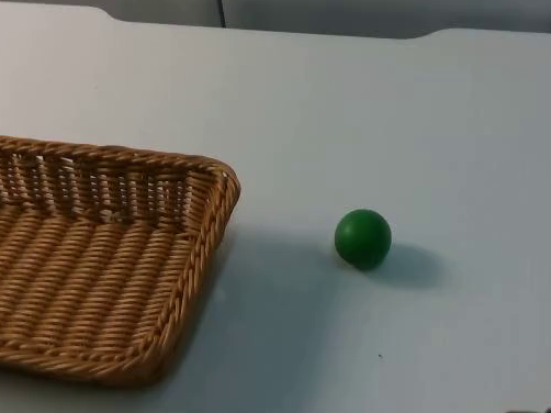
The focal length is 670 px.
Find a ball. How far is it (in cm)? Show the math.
Location: (362, 237)
Endpoints: (336, 225), (388, 251)
Size in pixels = √((388 − 336)² + (251 − 225)²) = 58 px
Physical size ≈ 4.4 cm
Distance from the camera = focal length × physical size / size in pixels = 670 × 4.4 / 58 = 50.8 cm
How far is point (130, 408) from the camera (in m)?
0.453
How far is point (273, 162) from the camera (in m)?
0.612
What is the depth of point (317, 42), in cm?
74.1
